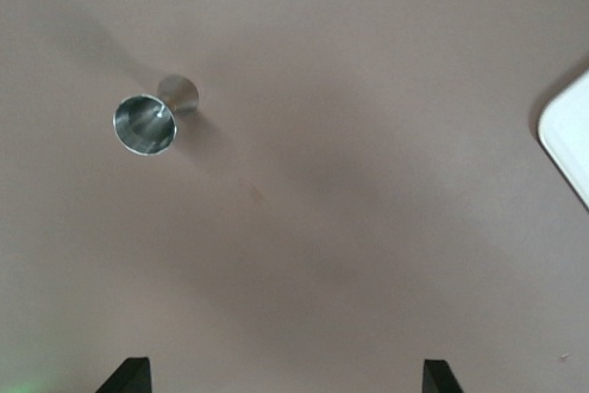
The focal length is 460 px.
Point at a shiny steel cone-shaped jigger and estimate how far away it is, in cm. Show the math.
Position in the image: (143, 118)
Edge pixels: (147, 94), (172, 139)
Size in the image = √((172 − 147)² + (139 − 94)²) = 51 px
True size ≈ 4.0 cm
Depth = focal length × true size / size in the image = 460 × 4.0 / 51 = 36.1 cm
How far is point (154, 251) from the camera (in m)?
0.530
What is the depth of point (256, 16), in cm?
43.2
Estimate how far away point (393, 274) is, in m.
0.563
